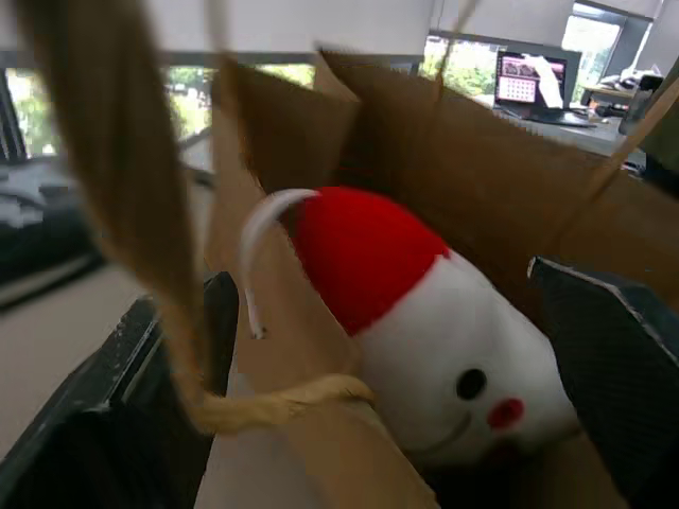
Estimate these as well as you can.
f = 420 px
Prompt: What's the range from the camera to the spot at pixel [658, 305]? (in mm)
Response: ~67 mm.

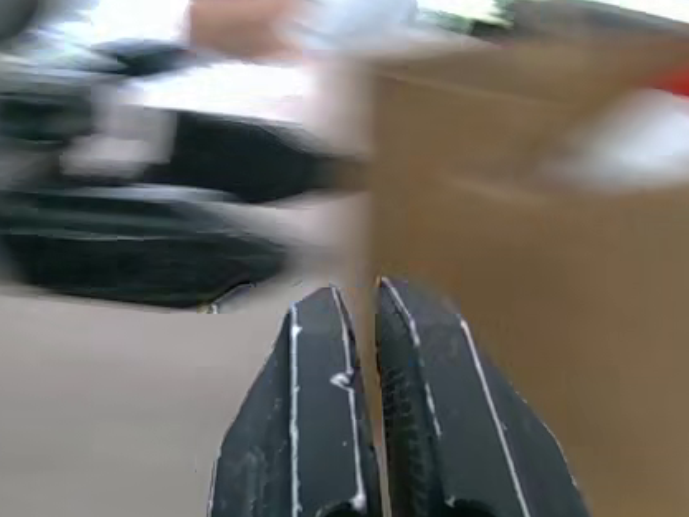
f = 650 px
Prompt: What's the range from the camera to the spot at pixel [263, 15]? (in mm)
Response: ~861 mm.

